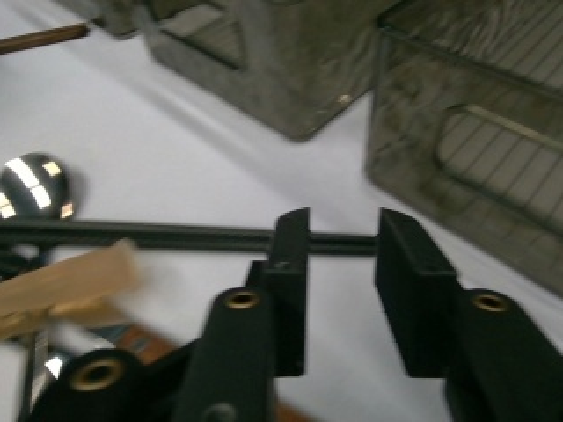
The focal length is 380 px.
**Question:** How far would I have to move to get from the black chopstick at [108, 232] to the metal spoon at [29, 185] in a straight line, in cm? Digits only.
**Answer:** 5.0

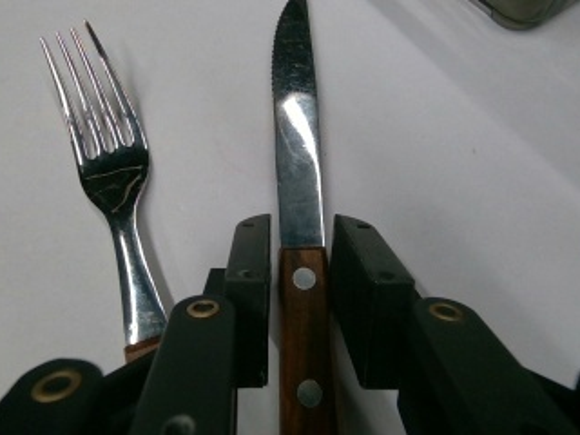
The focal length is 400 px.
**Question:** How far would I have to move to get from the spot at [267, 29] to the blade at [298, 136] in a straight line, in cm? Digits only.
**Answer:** 5.4

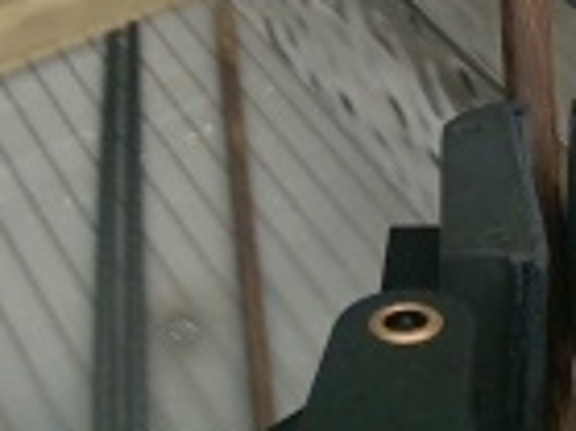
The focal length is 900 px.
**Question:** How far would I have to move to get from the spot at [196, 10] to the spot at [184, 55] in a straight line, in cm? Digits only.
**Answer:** 2.2

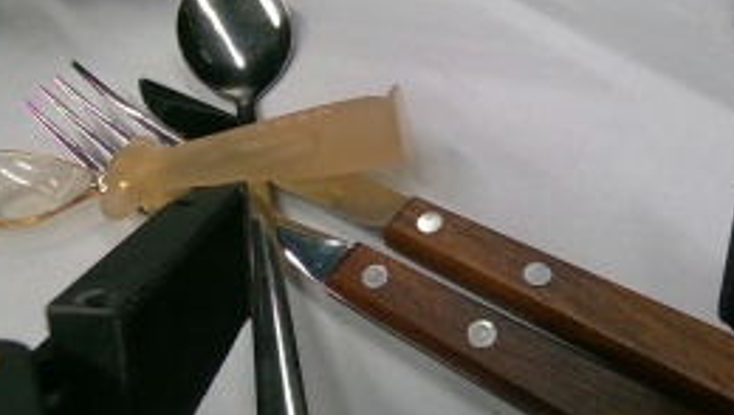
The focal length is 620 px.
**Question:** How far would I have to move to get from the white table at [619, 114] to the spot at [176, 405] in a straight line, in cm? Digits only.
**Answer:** 13.7

